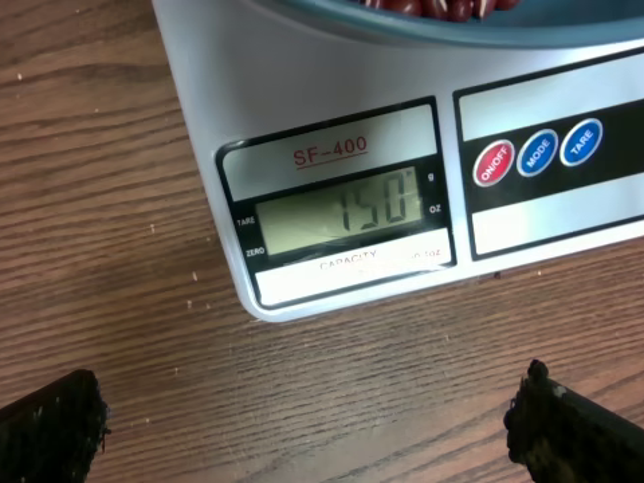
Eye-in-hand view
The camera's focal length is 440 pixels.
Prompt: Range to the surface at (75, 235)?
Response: Around 154 mm.

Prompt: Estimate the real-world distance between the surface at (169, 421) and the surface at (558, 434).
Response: Around 141 mm.

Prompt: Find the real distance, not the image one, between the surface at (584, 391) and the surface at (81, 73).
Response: Around 224 mm.

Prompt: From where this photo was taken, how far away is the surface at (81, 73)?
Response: Around 144 mm.

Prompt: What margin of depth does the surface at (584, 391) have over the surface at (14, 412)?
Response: Around 106 mm.

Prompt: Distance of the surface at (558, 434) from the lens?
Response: Around 83 mm.

